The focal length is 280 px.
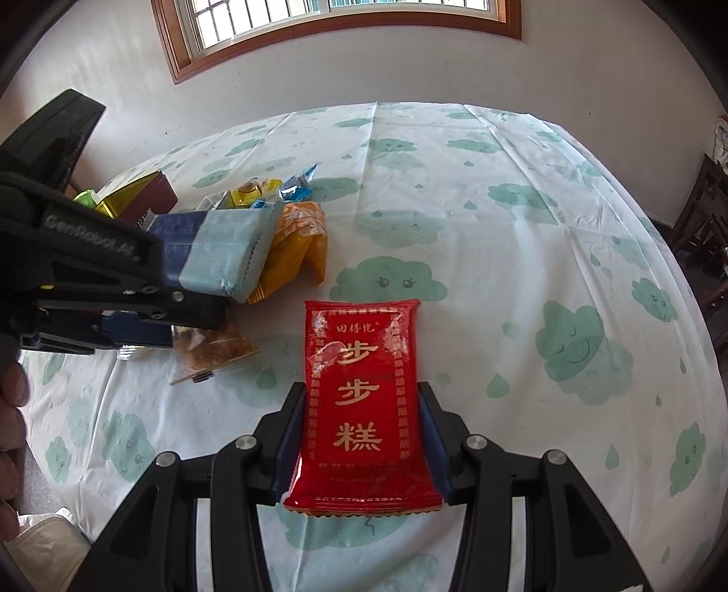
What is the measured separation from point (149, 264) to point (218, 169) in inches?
13.43

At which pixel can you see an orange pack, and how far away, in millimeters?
[300, 246], 150 millimeters

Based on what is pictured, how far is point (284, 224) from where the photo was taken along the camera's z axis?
0.156m

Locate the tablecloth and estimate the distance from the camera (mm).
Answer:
[523,255], 167 mm

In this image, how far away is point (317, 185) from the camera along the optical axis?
246 mm

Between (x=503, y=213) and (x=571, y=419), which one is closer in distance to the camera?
(x=571, y=419)

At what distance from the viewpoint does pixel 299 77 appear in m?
0.823

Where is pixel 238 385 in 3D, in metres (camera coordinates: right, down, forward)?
(-0.065, 0.039, 0.139)

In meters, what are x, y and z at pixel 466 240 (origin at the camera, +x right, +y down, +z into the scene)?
(0.075, -0.052, 0.181)

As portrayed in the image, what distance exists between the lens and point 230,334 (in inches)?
5.72

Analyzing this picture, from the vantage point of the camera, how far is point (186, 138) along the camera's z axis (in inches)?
41.23

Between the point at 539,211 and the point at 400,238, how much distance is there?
0.439 ft

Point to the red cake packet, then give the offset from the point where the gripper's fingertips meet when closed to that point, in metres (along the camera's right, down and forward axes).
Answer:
[362, 405], offset (0.001, -0.001, -0.023)

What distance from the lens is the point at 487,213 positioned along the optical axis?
0.196 meters

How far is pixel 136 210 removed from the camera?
225 millimetres

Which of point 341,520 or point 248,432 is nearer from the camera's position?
point 341,520

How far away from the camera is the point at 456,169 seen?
24.1cm

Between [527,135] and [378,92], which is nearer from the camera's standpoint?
[527,135]

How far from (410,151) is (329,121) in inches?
7.73

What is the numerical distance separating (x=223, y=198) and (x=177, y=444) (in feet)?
0.594
